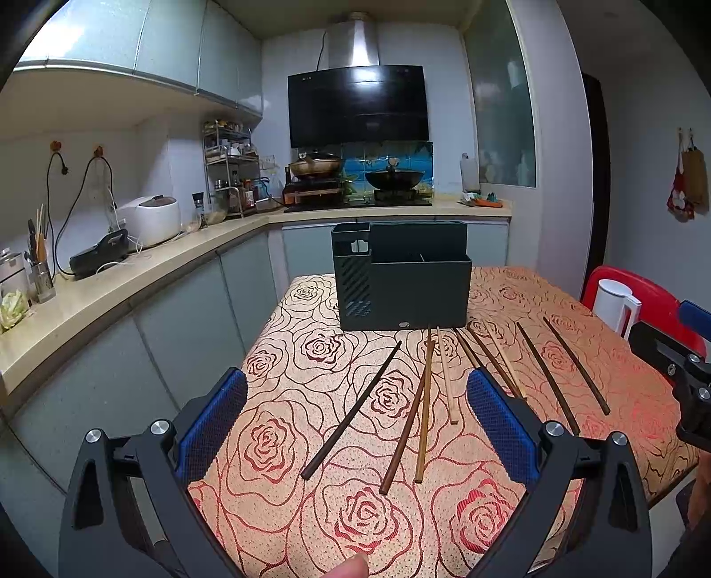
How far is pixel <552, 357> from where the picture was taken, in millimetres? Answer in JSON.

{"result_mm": 321}

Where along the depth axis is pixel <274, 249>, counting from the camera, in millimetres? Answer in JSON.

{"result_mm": 1323}

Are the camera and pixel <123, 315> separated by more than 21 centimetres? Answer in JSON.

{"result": true}

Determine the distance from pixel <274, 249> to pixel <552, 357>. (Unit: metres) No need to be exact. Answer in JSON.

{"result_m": 1.26}

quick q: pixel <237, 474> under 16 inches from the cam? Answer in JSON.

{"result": true}

